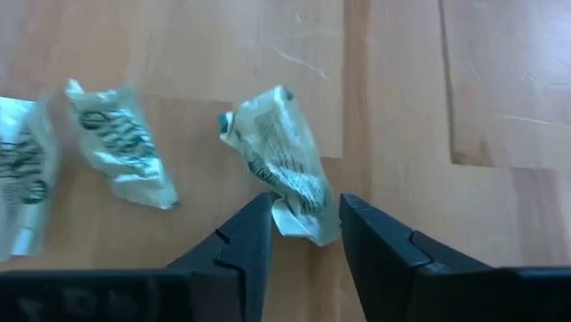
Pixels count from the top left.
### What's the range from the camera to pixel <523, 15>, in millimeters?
136 mm

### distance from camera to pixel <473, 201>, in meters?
0.116 m

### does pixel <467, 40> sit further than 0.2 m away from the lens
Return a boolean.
false

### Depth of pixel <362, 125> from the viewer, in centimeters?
11.9 cm

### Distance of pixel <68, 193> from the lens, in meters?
0.107 m

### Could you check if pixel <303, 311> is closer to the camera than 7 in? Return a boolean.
true

